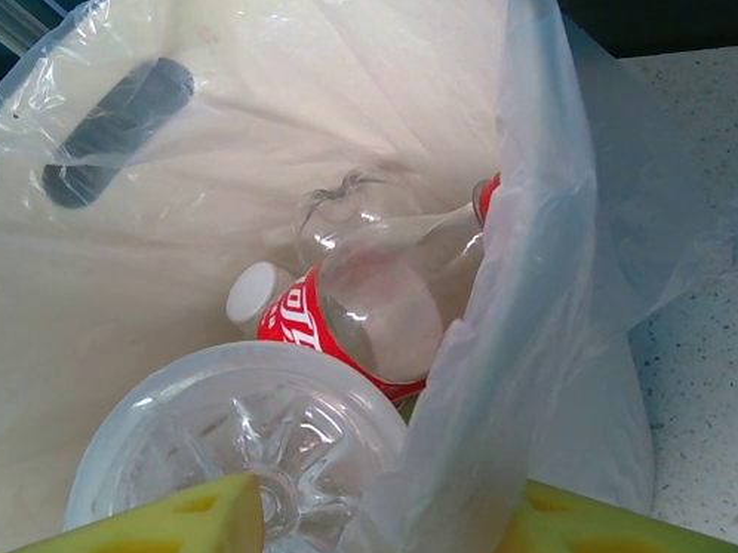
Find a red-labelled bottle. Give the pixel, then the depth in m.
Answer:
(360,306), 0.208 m

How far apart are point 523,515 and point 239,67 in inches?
9.16

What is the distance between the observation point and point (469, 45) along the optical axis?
0.199 metres

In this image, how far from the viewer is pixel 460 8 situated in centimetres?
18.3

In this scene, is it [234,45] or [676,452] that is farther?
[676,452]

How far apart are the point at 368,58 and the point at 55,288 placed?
0.173 meters

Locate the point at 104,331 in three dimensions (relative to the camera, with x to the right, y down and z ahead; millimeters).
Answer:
(-128, 27, 278)

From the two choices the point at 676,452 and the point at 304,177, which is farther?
the point at 676,452

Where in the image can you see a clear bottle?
(242, 432)

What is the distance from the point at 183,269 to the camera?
0.301 metres

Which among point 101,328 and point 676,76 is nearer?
point 101,328

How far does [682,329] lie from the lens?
0.353m

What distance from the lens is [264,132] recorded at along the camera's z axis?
282 millimetres

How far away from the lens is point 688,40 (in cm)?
43.7

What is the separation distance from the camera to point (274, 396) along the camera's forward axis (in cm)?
11.7

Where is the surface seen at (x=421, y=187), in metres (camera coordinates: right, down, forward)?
(0.025, -0.043, 0.281)

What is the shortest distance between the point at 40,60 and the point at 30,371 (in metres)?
0.133

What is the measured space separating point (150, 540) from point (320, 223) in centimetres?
23.4

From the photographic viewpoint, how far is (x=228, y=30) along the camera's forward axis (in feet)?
0.791
